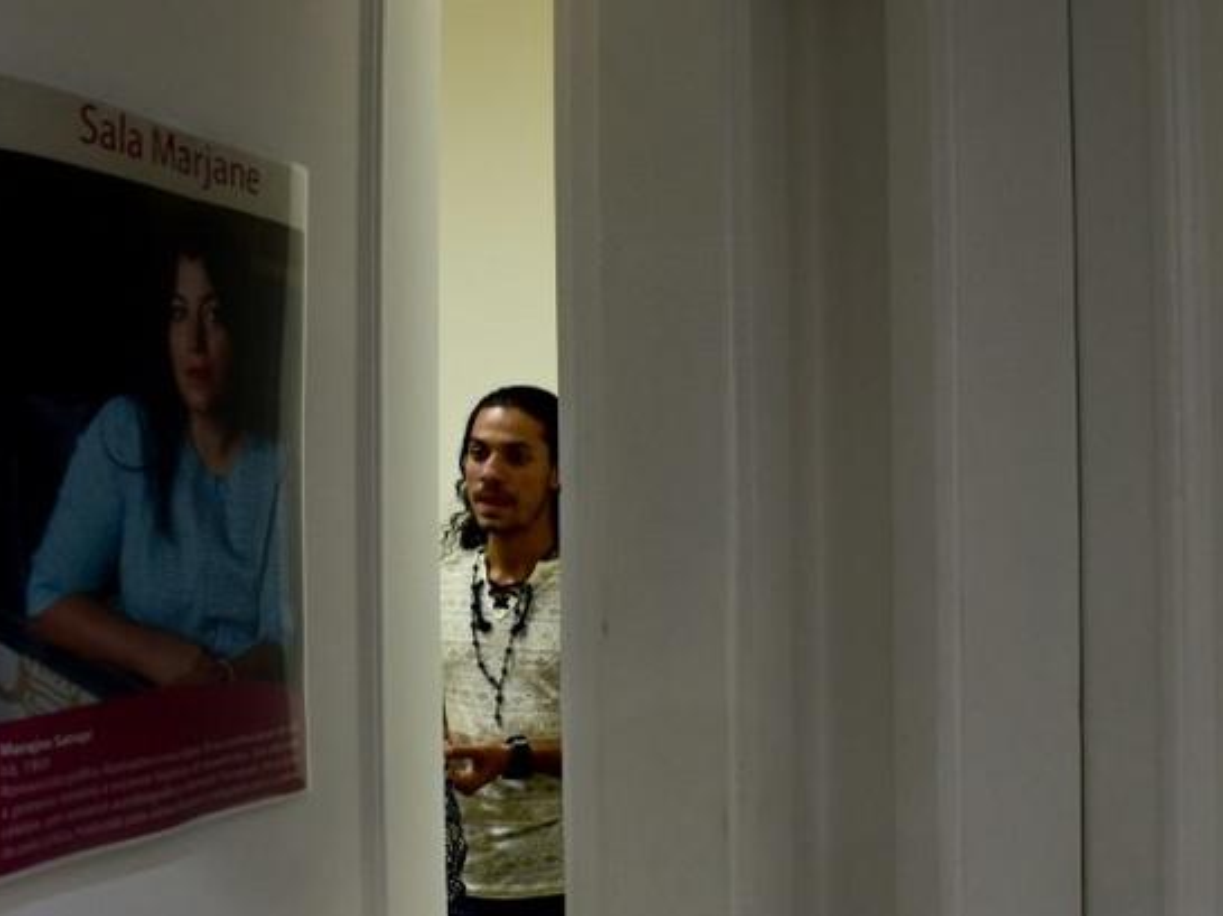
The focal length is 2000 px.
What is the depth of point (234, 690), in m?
1.77
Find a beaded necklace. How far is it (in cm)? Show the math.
Position in the image: (487, 625)
Opposite edges: (482, 552), (500, 731)
Size in pixels = sqrt((500 - 482)**2 + (731 - 552)**2) = 180 px
Real size ~ 29.0 cm
Distance = focal length * real size / size in pixels = 2000 * 29.0 / 180 = 322.2 cm
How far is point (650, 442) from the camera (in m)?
1.92
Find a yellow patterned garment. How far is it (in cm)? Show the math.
Position in the image: (529, 708)
Opposite edges: (475, 552), (516, 896)
Size in pixels = sqrt((516 - 475)**2 + (896 - 552)**2) = 346 px
Real size ~ 55.0 cm
Distance = focal length * real size / size in pixels = 2000 * 55.0 / 346 = 317.9 cm
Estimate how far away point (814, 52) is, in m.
1.95
